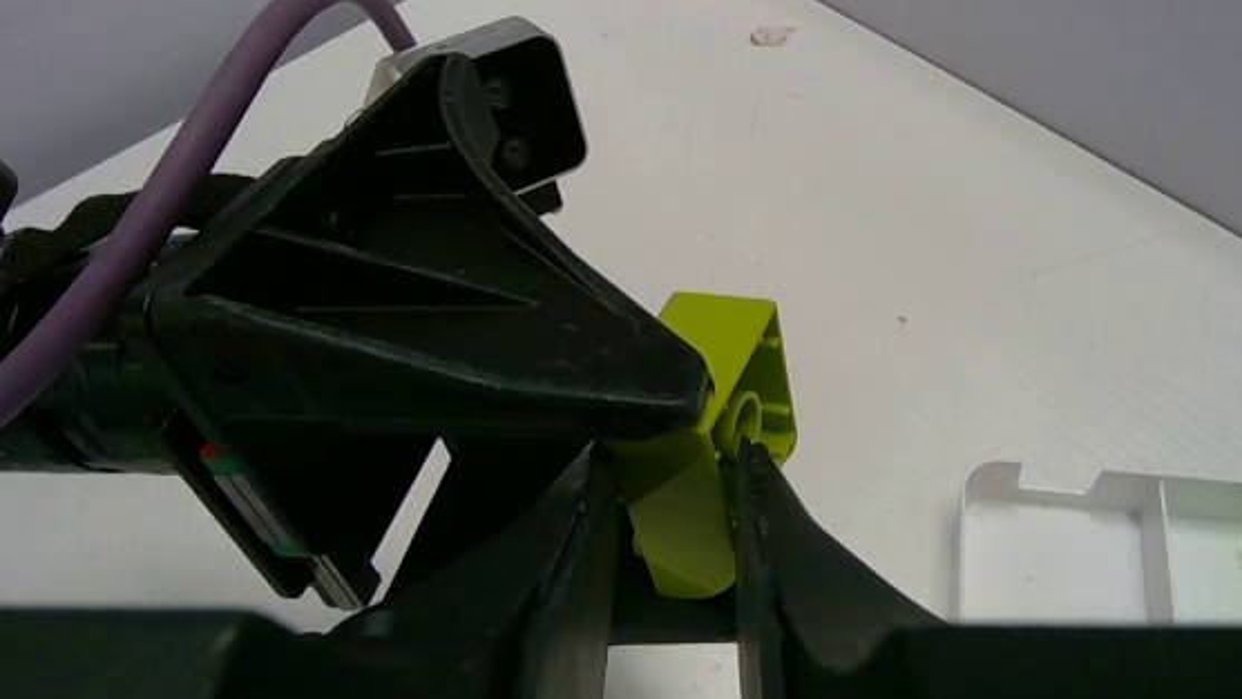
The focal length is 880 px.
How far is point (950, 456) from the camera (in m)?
0.414
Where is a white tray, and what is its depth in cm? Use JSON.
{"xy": [1144, 546], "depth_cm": 37.3}
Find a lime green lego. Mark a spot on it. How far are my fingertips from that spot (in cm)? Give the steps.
Where the fingertips would meet: pixel (678, 466), depth ≈ 14.9 cm
Lime green lego: pixel (673, 476), depth ≈ 13.8 cm
Forward = object depth − fingertip depth = 13.8 − 14.9 = -1.1 cm
Right of the fingertips ≈ 0.0 cm
Down from the fingertips ≈ 0.0 cm
Distance = √(forward² + right² + down²) = √((-1.1)² + 0.0² + 0.0²) = 1.1 cm
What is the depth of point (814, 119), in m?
0.562
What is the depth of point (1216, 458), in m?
0.396
